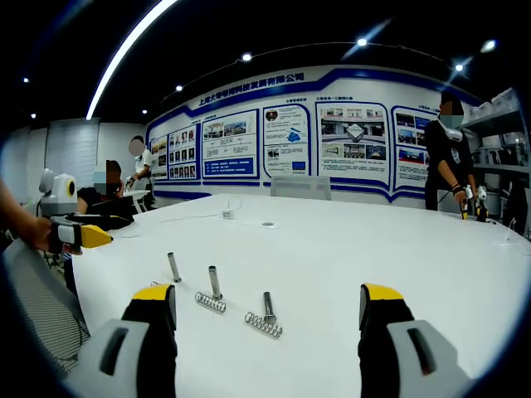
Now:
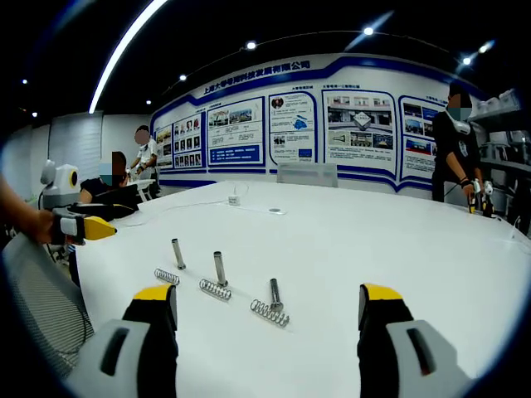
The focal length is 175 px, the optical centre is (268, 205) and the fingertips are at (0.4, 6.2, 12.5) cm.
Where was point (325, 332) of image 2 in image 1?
[318, 342]
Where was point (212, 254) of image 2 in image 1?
[207, 269]
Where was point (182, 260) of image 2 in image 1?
[178, 274]
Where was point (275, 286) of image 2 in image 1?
[268, 299]
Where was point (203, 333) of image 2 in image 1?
[200, 344]
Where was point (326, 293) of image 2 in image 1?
[318, 305]
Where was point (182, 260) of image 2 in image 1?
[177, 274]
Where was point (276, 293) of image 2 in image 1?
[270, 306]
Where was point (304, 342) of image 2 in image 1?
[298, 353]
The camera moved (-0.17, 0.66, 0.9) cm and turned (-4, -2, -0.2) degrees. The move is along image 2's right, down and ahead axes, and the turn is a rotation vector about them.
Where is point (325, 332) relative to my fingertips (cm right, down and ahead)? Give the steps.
Same point in image 1: (318, 342)
Lens distortion: too large to triangulate
Depth ≈ 15.4 cm
Right of the camera ≈ 6.6 cm
Down from the camera ≈ 14.6 cm
Offset = (right, down, depth) - fingertips = (6.6, 14.6, 15.4) - (0.4, 6.2, 12.5) = (6.2, 8.4, 2.9) cm
Between the fingers? no
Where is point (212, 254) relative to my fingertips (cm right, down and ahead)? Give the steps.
Same point in image 1: (207, 269)
Lens distortion: small
Without the rotation = (207, 269) rotated by (4, 2, 0.2) degrees = (215, 255)
Shift in x = 215 - 212 = 3 px, too small to triangulate
Depth ≈ 32.8 cm
Right of the camera ≈ -11.2 cm
Down from the camera ≈ 10.0 cm
Offset = (right, down, depth) - fingertips = (-11.2, 10.0, 32.8) - (0.4, 6.2, 12.5) = (-11.6, 3.8, 20.3) cm
Between the fingers? no
